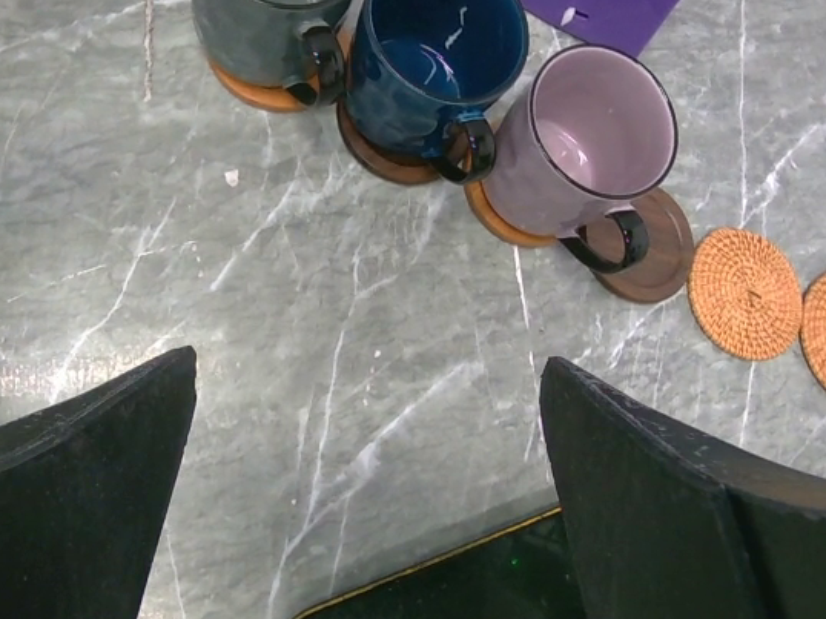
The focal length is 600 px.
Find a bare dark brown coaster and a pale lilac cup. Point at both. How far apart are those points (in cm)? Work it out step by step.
Bare dark brown coaster: pixel (657, 277), depth ≈ 41.3 cm
Pale lilac cup: pixel (588, 142), depth ≈ 39.1 cm
Gap in the image plane ≈ 10.3 cm
Depth gap = 41.3 - 39.1 = 2.2 cm
Straight-line distance = √(gap in the image plane² + depth gap²) = √(10.3² + 2.2²) = 10.5 cm
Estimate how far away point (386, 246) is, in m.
0.37
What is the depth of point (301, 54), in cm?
32.0
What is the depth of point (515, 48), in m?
0.32
